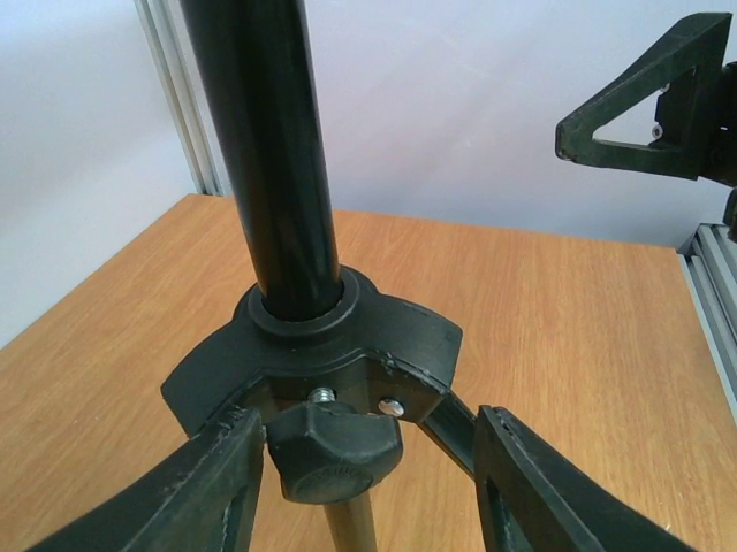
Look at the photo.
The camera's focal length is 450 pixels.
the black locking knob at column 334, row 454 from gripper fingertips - 1.6 cm
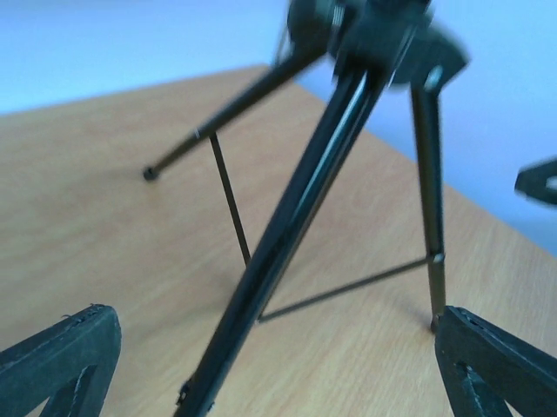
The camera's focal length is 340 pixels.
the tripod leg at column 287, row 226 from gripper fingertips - 5.0 cm
